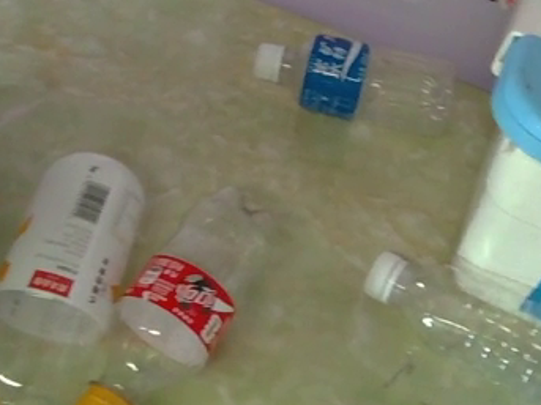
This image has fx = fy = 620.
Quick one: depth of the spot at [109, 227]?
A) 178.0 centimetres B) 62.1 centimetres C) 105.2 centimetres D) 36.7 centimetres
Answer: D
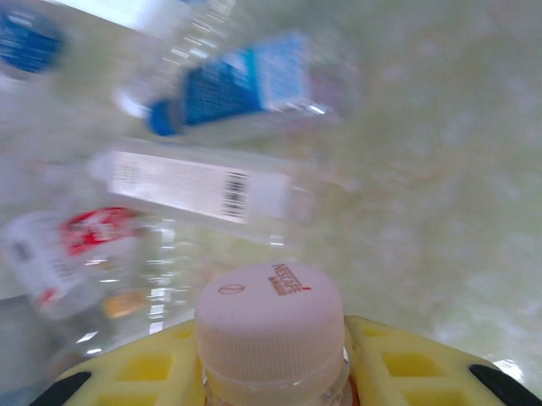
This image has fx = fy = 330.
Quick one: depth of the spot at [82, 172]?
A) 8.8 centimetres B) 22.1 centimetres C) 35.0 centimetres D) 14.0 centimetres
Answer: C
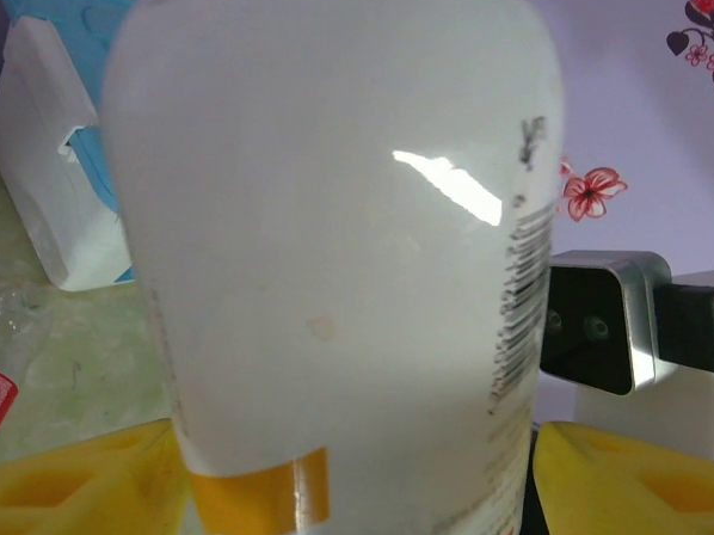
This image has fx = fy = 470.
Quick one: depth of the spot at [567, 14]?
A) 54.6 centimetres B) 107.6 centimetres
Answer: A
